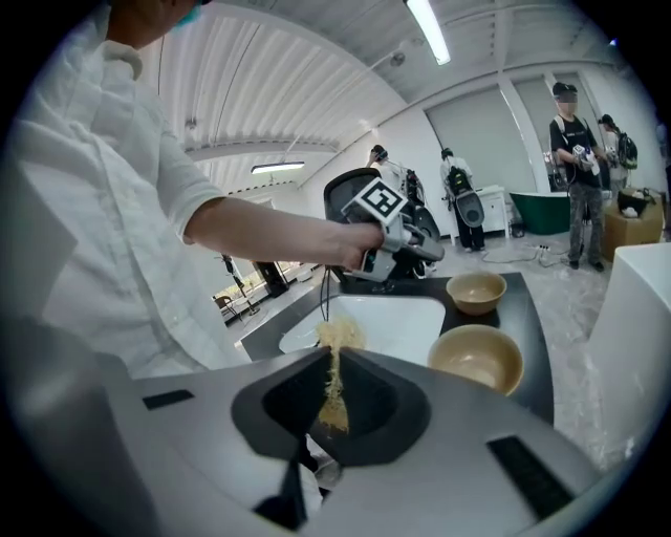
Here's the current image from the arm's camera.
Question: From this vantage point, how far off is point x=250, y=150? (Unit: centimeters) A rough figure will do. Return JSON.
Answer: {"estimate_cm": 201}

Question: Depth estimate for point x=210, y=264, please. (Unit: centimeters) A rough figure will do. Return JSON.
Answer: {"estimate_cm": 294}

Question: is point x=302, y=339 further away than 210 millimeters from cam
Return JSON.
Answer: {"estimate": true}

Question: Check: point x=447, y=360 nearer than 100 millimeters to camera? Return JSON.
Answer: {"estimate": false}

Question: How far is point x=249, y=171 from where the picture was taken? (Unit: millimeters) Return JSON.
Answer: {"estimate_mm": 2802}

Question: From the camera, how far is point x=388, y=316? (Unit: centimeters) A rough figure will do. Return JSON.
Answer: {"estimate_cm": 39}

